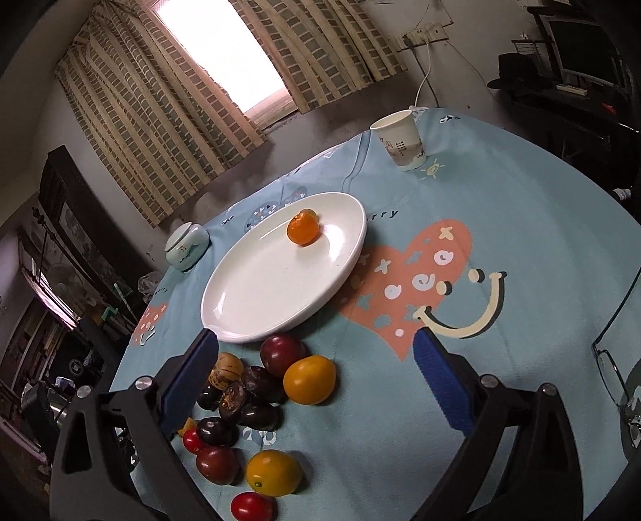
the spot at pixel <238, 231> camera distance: 55.0 centimetres
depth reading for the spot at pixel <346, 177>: 44.7 centimetres
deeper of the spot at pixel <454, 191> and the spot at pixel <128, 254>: The spot at pixel <128, 254>
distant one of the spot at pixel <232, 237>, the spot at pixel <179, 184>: The spot at pixel <179, 184>
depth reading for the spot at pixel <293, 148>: 105.0 centimetres
